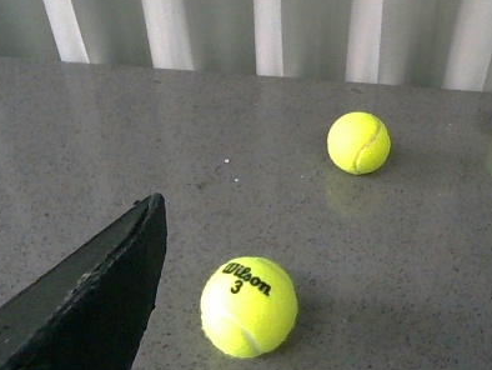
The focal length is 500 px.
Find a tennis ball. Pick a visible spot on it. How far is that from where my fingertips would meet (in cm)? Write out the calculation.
Where the fingertips would meet: pixel (364, 216), depth ≈ 10.2 cm
Tennis ball: pixel (250, 306), depth ≈ 32.9 cm
Forward = object depth − fingertip depth = 32.9 − 10.2 = 22.7 cm
Right of the fingertips ≈ -5.5 cm
Down from the fingertips ≈ 10.8 cm
Distance = √(forward² + right² + down²) = √(22.7² + (-5.5)² + 10.8²) = 25.7 cm
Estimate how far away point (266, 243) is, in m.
0.450
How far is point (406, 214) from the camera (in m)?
0.491
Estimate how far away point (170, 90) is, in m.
0.677
